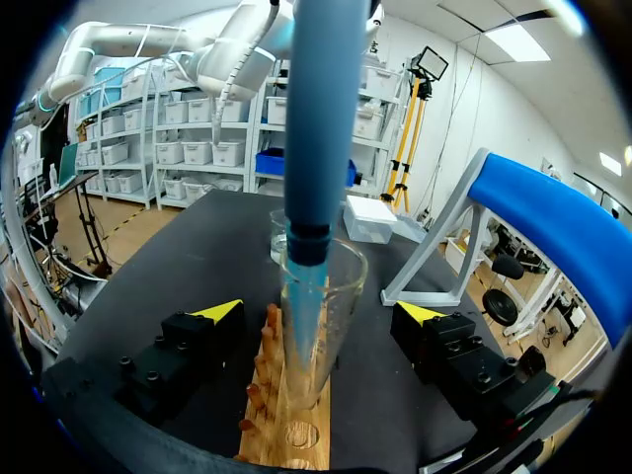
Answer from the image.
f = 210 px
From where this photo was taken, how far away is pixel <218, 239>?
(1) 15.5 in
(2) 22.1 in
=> 1
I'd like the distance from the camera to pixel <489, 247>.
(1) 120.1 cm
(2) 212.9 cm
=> 2
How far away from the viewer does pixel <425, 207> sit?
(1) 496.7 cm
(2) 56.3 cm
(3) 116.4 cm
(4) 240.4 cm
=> 4
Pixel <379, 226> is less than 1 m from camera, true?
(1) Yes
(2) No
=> 1
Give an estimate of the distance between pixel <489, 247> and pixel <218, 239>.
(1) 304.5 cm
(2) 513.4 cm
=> 1
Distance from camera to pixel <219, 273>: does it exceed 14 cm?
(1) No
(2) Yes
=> 2
